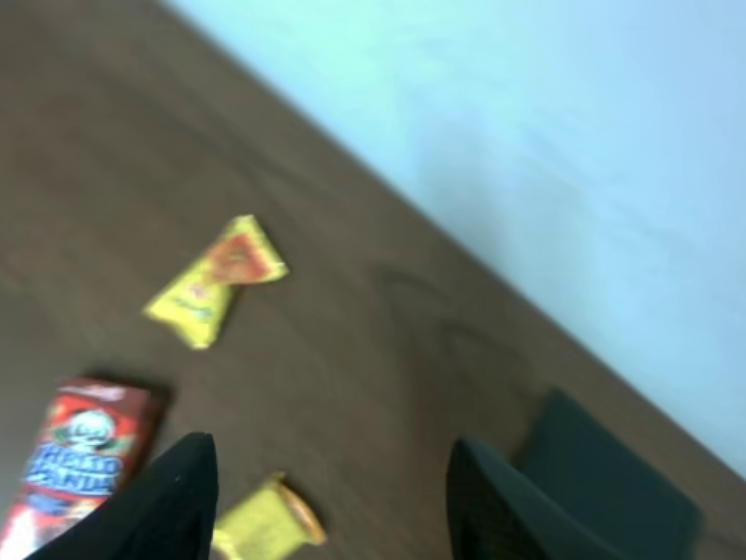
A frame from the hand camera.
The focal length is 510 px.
<question>Which way, right or left in the camera's view, would the red snack packet @ x=95, y=436 move if kicked on the side turned away from the yellow packet @ x=240, y=262?</question>
<answer>right</answer>
<question>Is the statement 'the yellow packet @ x=240, y=262 is to the right of the gripper, as the camera sees it' false or true?</question>
<answer>false</answer>
